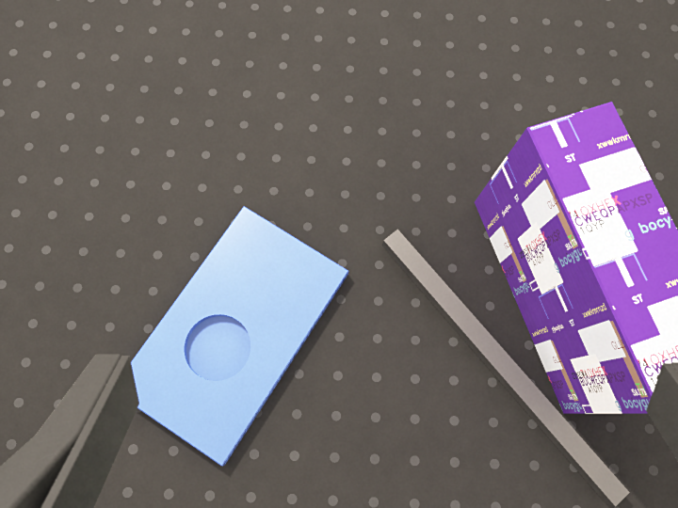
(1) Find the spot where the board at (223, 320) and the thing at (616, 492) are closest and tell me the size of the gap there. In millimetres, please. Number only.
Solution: 25
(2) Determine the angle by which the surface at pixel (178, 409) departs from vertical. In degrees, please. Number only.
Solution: 90
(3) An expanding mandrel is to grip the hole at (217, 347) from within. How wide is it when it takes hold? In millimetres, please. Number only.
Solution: 33
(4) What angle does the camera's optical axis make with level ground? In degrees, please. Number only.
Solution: 75
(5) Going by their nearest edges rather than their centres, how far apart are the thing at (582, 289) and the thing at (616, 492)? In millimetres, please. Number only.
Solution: 4
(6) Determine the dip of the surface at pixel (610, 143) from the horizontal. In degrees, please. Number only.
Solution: 0
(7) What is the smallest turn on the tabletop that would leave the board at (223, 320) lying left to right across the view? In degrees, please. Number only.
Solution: 58
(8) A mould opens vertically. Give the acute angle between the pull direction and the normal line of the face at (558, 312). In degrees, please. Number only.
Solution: 90
